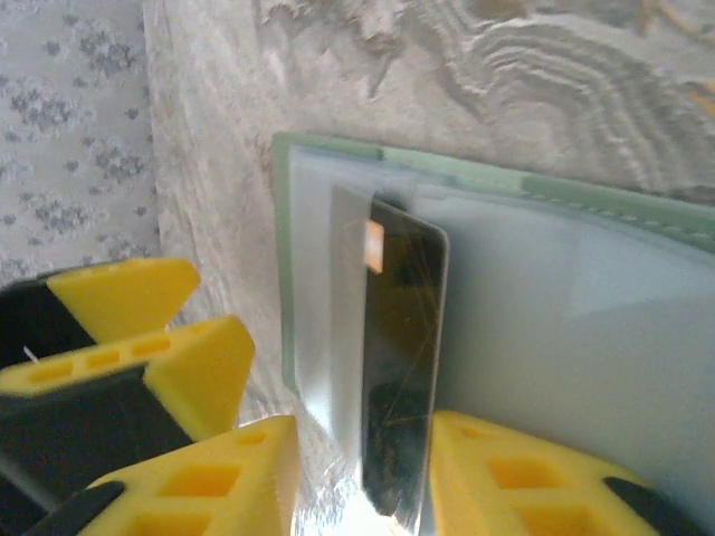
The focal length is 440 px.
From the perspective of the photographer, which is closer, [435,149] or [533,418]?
[533,418]

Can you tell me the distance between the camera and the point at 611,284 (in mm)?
65

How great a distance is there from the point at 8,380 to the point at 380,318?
94mm

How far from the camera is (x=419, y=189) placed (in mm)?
98

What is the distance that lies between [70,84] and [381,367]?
1.605ft

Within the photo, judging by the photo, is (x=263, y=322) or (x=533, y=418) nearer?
(x=533, y=418)

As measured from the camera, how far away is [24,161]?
1.472ft

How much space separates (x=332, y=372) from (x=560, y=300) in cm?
9.3

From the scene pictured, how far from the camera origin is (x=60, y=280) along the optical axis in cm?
19.4

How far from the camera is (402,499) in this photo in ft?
0.381

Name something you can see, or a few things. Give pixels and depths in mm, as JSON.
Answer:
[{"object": "card holder", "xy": [324, 151], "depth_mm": 141}, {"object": "credit card", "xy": [404, 324], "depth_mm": 105}]

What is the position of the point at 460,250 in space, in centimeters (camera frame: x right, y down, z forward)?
(2.1, -0.4, 8.9)

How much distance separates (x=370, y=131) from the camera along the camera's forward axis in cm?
12.1

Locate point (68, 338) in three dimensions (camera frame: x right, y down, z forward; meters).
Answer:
(-0.133, 0.032, 0.199)

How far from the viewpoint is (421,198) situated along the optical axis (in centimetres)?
9.7

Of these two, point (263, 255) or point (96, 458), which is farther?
point (263, 255)

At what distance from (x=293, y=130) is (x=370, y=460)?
11.7 cm

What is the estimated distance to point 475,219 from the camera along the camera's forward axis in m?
0.085
